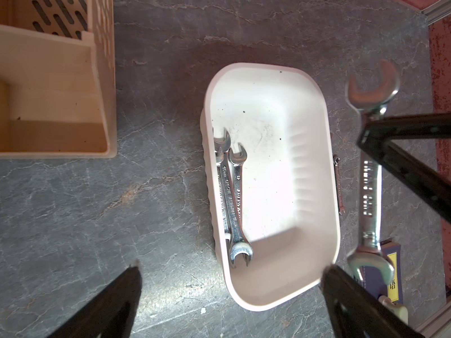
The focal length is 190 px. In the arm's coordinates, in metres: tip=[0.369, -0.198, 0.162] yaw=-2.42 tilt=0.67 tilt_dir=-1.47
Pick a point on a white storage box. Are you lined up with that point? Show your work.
White storage box: at (265, 101)
Where the gripper would land, going straight down: (181, 219)
Offset right in the picture ≈ 0.119 m
Offset up in the picture ≈ 0.154 m
Picture right, in the arm's axes = (cos(yaw), sin(yaw)) = (cos(-2.42), sin(-2.42)) = (-0.751, -0.661)
Picture up, in the arm's axes = (-sin(yaw), cos(yaw)) = (0.661, -0.751)
Move = offset right × picture right + offset up × picture up = 0.119 × (-0.751, -0.661) + 0.154 × (0.661, -0.751) = (0.012, -0.194) m
Goal = tip + move = (0.369, -0.198) + (0.012, -0.194) = (0.381, -0.392) m
Distance to move = √(0.012² + (-0.194)²) = 0.194 m
Lined up (within 0.02 m)? 0.194 ≥ 0.02, so no
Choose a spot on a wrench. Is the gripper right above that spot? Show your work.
Wrench: at (240, 247)
Where the gripper would land, going straight down: (181, 219)
Offset right in the picture ≈ 0.073 m
Offset up in the picture ≈ -0.036 m
Picture right, in the arm's axes = (cos(yaw), sin(yaw)) = (cos(-2.42), sin(-2.42)) = (-0.751, -0.661)
Picture up, in the arm's axes = (-sin(yaw), cos(yaw)) = (0.661, -0.751)
Move = offset right × picture right + offset up × picture up = 0.073 × (-0.751, -0.661) + (-0.036) × (0.661, -0.751) = (-0.079, -0.021) m
Goal = tip + move = (0.369, -0.198) + (-0.079, -0.021) = (0.290, -0.219) m
Distance to move = √((-0.079)² + (-0.021)²) = 0.082 m
Lined up (within 0.02 m)? 0.082 ≥ 0.02, so no
